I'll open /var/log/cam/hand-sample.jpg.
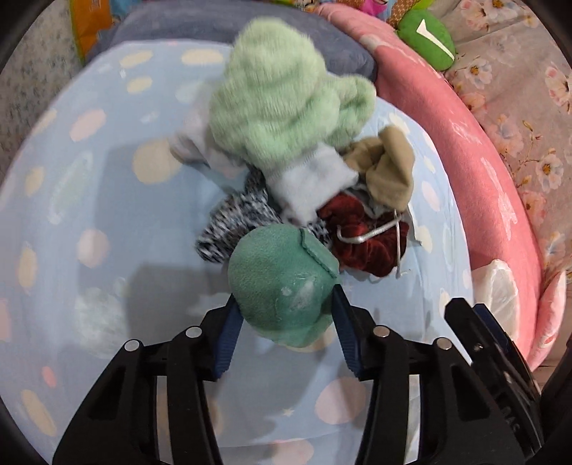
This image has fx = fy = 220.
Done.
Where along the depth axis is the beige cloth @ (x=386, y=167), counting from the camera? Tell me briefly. Roughly 13.7cm from the viewpoint.
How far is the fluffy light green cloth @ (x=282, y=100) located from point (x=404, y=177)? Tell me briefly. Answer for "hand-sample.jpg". I'd say 9.0cm.
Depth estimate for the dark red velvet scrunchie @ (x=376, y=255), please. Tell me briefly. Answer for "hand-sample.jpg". That's 15.4cm.
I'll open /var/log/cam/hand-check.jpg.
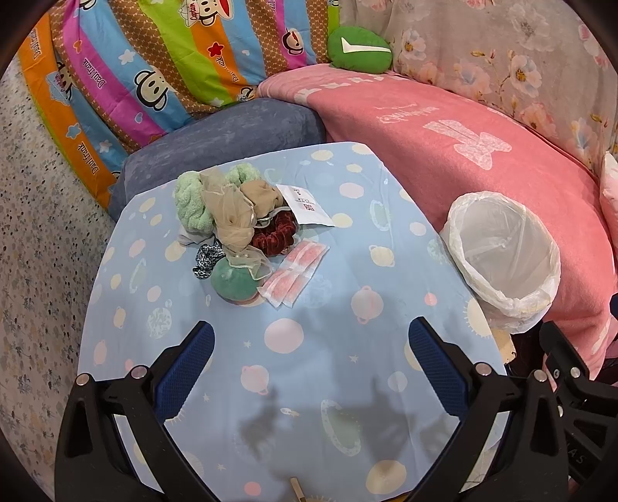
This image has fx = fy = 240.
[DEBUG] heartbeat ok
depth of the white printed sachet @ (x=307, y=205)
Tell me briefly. It's roughly 37.8cm from the lens.
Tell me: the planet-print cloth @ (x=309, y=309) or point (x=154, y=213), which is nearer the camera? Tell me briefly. the planet-print cloth @ (x=309, y=309)
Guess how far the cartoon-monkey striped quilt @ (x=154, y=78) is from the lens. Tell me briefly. I'd say 55.5cm.
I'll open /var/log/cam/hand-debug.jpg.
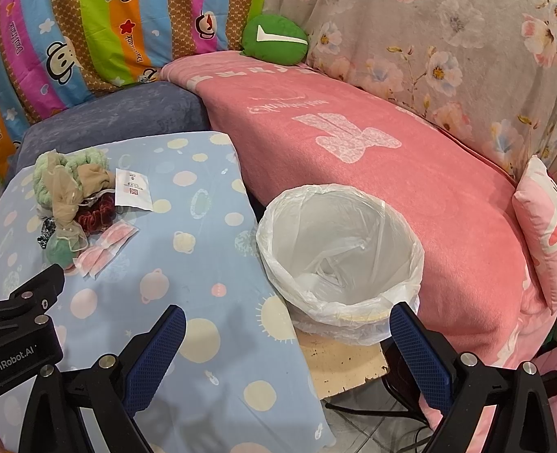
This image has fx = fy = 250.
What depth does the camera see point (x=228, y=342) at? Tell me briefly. Point (x=228, y=342) sits about 26.3cm away.
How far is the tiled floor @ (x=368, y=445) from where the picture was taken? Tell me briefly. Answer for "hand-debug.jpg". I'd say 67.7cm.
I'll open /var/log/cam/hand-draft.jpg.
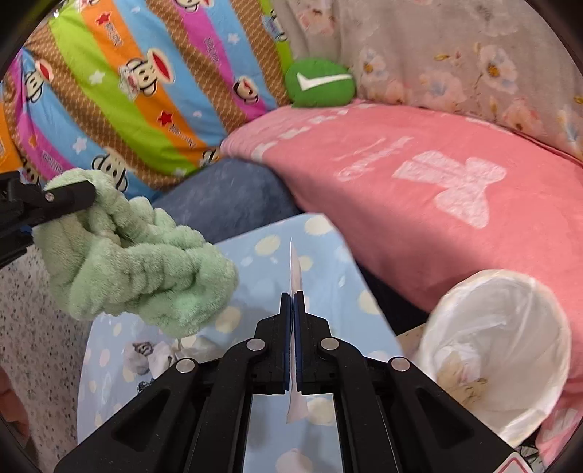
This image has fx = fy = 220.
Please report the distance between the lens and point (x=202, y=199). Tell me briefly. Approximately 70.4cm.
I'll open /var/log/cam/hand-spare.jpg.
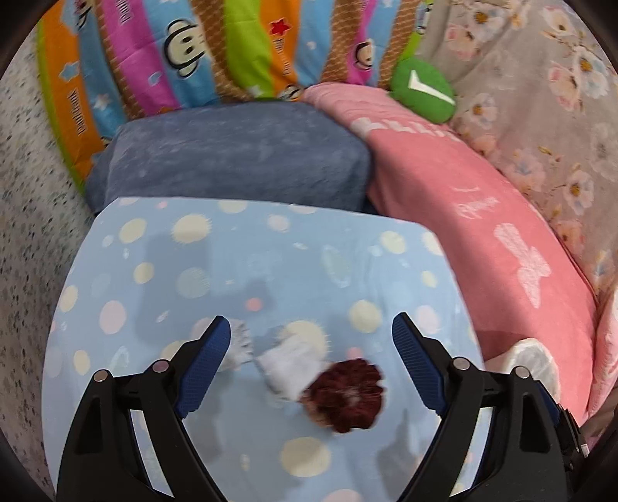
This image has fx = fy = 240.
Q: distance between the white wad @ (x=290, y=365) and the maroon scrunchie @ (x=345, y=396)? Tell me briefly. Around 6.5cm, point to point.
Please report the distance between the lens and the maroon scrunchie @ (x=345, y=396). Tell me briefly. Approximately 20.2cm.
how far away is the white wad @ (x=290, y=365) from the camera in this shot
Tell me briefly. Maybe 20.9cm.
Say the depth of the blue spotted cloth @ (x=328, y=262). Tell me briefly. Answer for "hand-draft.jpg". The depth is 36.5cm.
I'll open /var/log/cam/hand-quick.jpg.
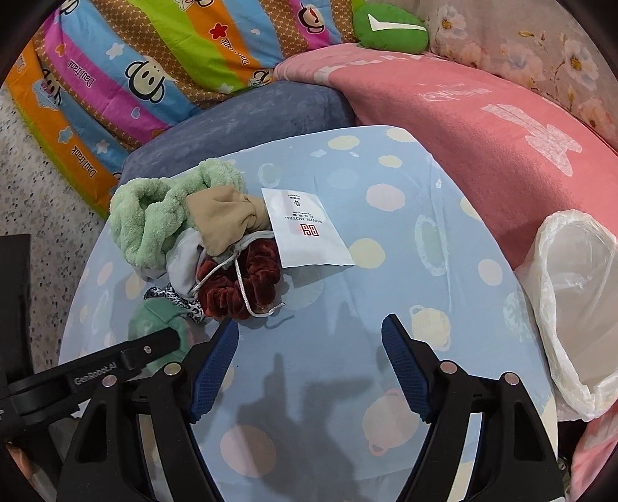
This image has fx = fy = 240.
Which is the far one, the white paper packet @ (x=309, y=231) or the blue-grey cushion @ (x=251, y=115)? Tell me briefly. The blue-grey cushion, I'd say.
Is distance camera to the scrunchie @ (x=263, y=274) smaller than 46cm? Yes
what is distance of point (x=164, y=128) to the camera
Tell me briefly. 68.3cm from the camera.
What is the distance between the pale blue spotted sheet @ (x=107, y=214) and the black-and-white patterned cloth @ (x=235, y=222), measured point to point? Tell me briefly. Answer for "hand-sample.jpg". I'd say 10.9cm.
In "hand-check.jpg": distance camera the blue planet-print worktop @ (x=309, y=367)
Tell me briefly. Depth: 25.0cm.
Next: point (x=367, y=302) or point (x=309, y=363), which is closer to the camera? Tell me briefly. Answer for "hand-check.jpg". Point (x=309, y=363) is the nearer one.
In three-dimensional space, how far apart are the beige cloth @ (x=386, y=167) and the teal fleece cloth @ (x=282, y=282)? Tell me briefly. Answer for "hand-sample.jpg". About 10.5cm, straight-line.
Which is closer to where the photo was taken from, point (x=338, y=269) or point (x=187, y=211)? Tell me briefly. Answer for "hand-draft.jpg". Point (x=338, y=269) is nearer the lens.
